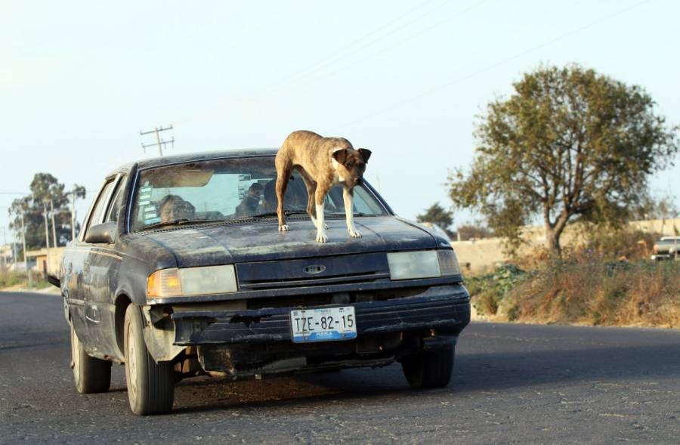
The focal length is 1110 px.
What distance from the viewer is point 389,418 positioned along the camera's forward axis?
5.98 meters

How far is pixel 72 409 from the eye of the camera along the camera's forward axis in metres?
7.46

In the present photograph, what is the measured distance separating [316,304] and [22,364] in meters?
6.32

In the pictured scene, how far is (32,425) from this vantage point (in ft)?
21.7

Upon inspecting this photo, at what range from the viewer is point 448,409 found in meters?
6.23

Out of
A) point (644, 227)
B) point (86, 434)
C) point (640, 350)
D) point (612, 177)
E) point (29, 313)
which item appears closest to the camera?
point (86, 434)

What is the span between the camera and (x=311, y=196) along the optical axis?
7.46m

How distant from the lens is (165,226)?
290 inches

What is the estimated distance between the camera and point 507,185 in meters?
45.0

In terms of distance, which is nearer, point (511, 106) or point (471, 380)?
point (471, 380)

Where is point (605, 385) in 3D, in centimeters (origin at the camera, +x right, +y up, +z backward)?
(171, -105, -712)

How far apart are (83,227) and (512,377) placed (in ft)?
12.5

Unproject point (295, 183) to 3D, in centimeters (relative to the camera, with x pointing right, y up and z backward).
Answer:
(-33, 29, -803)

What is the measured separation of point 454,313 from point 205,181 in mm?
2193

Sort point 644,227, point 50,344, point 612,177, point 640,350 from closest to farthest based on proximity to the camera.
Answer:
point 640,350
point 50,344
point 612,177
point 644,227

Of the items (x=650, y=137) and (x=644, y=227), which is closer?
(x=650, y=137)

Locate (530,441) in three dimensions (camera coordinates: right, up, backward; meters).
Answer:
(0.87, -1.01, -5.09)

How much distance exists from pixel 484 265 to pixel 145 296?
53536 millimetres

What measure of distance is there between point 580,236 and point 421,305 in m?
43.2

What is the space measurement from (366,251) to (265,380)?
92.9 inches

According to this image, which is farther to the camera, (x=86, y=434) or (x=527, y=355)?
(x=527, y=355)

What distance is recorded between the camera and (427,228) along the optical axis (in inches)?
282

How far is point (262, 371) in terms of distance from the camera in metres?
6.46
